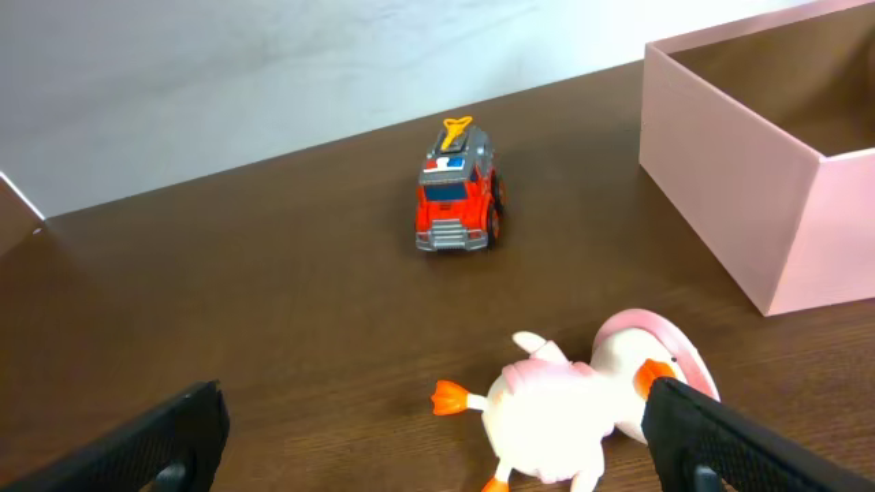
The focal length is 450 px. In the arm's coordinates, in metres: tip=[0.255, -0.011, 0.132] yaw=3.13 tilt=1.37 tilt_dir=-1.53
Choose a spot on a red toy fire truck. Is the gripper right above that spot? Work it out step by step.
Red toy fire truck: pixel (460, 209)
Spot straight below the gripper: below the image
Offset right in the image ≈ -0.007 m
Offset up in the image ≈ 0.219 m
Image right, in the arm's axes = (cos(yaw), sin(yaw)) = (cos(3.13), sin(3.13)) = (-1.000, 0.012)
Image up, in the arm's axes = (-sin(yaw), cos(yaw)) = (-0.012, -1.000)
Move = offset right × image right + offset up × image up = -0.007 × (-1.000, 0.012) + 0.219 × (-0.012, -1.000) = (0.004, -0.219) m
Target = tip + move = (0.255, -0.011) + (0.004, -0.219) = (0.259, -0.230) m
Length of the move = √(0.004² + (-0.219)²) = 0.219 m
Lined up (within 0.02 m)? 0.219 ≥ 0.02, so no
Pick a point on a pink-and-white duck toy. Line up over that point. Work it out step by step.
Pink-and-white duck toy: pixel (557, 402)
Spot straight below the gripper: below the image
Offset right in the image ≈ 0.031 m
Offset up in the image ≈ 0.055 m
Image right, in the arm's axes = (cos(yaw), sin(yaw)) = (cos(3.13), sin(3.13)) = (-1.000, 0.012)
Image up, in the arm's axes = (-sin(yaw), cos(yaw)) = (-0.012, -1.000)
Move = offset right × image right + offset up × image up = 0.031 × (-1.000, 0.012) + 0.055 × (-0.012, -1.000) = (-0.032, -0.055) m
Target = tip + move = (0.255, -0.011) + (-0.032, -0.055) = (0.223, -0.066) m
Length of the move = √((-0.032)² + (-0.055)²) = 0.064 m
Already lined up (within 0.02 m)? 0.064 ≥ 0.02, so no
